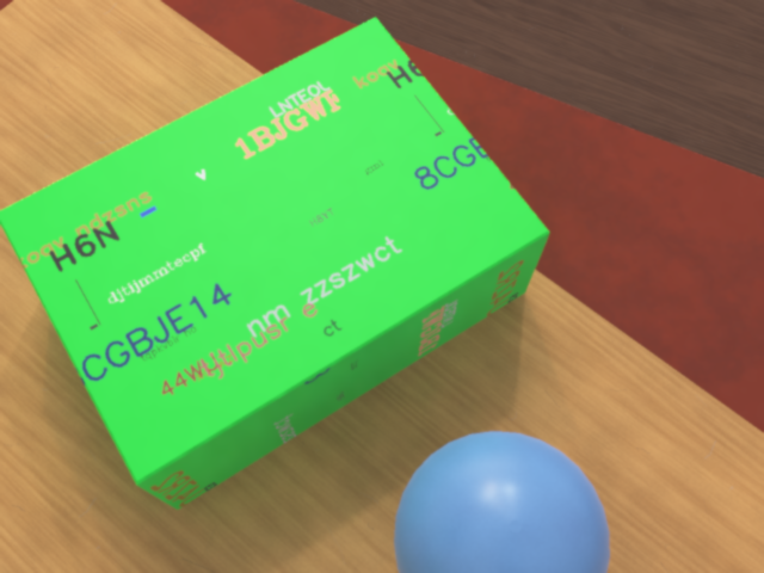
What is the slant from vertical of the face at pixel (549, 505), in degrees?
67 deg
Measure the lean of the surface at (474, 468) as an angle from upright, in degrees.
53 deg
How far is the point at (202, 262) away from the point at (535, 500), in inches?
5.1 inches
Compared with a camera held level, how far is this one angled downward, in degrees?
67 deg
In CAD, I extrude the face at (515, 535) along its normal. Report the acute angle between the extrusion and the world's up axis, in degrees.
8 deg
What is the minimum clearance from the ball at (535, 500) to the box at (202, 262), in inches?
1.5 inches
